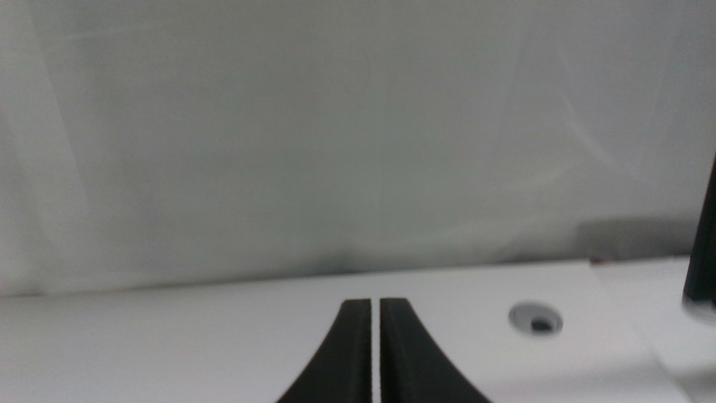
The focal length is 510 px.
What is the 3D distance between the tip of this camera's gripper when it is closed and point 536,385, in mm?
420

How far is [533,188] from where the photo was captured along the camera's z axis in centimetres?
63.7

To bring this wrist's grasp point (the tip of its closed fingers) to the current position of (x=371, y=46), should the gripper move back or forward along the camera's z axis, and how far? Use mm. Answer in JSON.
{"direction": "forward", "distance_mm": 399}

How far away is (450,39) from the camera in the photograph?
1.722 ft

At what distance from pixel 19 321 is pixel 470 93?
57.5cm

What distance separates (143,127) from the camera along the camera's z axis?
21.02 inches

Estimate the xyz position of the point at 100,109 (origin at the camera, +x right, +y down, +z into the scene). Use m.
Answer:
(-0.263, -0.093, 0.519)

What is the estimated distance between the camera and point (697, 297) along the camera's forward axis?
0.446 m

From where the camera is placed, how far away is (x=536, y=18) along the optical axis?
20.74 inches

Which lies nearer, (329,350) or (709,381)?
(329,350)

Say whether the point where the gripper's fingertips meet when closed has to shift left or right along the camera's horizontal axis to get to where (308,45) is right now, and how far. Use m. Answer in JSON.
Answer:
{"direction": "left", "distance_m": 0.057}

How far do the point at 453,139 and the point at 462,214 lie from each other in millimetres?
107

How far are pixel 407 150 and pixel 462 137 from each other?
2.57 inches

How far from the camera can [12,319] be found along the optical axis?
58.7cm

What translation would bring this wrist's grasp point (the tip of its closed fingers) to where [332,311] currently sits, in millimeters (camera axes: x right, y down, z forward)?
(-36, 96, 459)

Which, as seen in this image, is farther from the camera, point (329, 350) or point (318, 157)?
point (318, 157)

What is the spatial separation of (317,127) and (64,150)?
0.876 ft

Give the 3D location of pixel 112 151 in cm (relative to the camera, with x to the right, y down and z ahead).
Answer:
(-26.3, -5.2, 54.4)

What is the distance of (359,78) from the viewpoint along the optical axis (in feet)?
1.752

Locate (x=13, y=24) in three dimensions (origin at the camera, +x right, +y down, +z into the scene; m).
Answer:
(-0.320, -0.164, 0.469)

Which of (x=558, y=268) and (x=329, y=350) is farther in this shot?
(x=558, y=268)

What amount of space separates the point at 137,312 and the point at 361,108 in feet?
1.155

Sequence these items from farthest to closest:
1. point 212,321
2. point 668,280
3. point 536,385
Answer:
point 668,280 → point 212,321 → point 536,385

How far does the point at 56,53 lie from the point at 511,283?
1.785 feet

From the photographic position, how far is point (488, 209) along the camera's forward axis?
64.5 centimetres

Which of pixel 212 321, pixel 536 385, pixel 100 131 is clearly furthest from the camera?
pixel 212 321

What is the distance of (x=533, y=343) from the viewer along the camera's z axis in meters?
0.525
